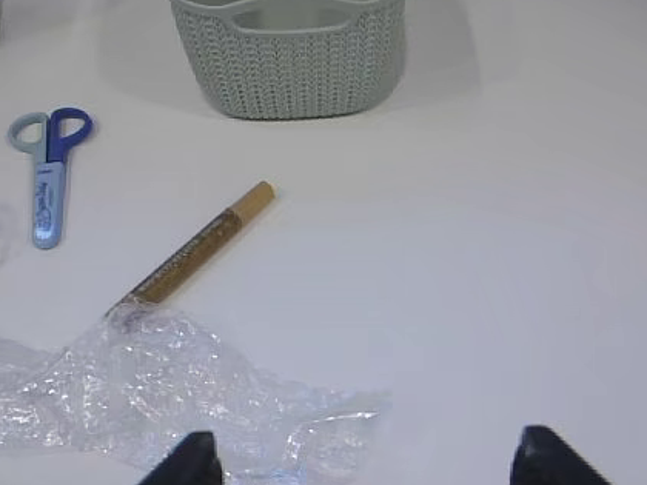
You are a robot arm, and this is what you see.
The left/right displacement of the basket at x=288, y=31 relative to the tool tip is 4 centimeters left.
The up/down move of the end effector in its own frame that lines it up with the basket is 3 centimeters up.
